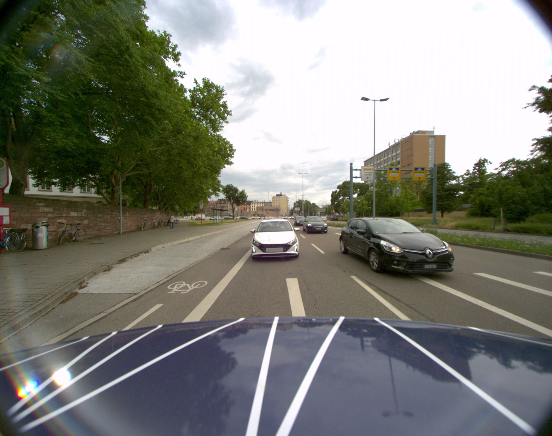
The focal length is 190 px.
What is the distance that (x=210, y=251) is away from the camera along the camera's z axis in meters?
9.95

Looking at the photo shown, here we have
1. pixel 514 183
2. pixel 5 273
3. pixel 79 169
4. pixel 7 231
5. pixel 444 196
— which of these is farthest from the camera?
pixel 444 196

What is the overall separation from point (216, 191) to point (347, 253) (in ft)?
86.5

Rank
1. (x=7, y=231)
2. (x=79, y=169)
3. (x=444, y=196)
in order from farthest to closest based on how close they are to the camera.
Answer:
1. (x=444, y=196)
2. (x=79, y=169)
3. (x=7, y=231)

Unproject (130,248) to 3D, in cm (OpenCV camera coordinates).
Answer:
(-709, 138, 939)

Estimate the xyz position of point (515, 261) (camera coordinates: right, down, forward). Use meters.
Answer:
(7.53, 1.31, 6.12)

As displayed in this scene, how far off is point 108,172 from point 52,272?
29.4 feet

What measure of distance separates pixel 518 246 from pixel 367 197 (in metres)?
50.5

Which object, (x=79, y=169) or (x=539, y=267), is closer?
(x=539, y=267)

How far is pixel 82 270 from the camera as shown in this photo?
5.80 m

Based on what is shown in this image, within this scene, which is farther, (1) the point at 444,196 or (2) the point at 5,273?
(1) the point at 444,196

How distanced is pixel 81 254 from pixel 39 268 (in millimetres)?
1987

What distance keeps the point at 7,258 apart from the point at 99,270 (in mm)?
4455

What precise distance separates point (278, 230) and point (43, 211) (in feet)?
36.0

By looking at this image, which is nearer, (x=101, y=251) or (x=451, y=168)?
(x=101, y=251)

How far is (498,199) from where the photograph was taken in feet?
55.0

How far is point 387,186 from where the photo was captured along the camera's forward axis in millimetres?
52672

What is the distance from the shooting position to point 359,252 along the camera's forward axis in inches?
235

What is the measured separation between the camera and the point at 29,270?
5.71 metres

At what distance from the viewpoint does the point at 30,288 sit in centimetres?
443

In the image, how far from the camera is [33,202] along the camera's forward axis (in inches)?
335

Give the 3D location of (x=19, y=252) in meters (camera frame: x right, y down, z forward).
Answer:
(-10.05, 1.26, 7.56)

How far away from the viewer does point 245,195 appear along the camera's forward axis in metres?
61.5
